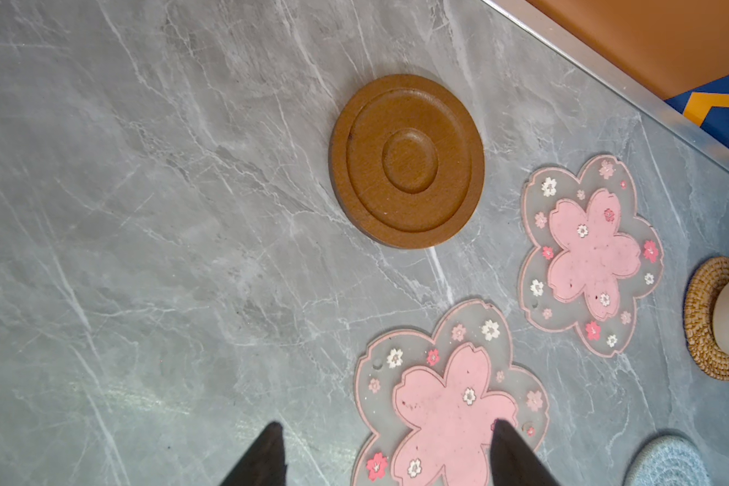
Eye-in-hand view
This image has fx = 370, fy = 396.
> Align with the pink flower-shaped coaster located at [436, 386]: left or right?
Right
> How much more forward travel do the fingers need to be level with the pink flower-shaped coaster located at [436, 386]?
120 mm
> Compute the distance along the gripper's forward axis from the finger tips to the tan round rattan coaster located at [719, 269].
233 mm
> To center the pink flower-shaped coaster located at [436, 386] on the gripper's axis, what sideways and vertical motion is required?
Right by 35 mm / down by 113 mm
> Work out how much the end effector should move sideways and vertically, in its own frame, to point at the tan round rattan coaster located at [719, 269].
Right by 316 mm / down by 98 mm
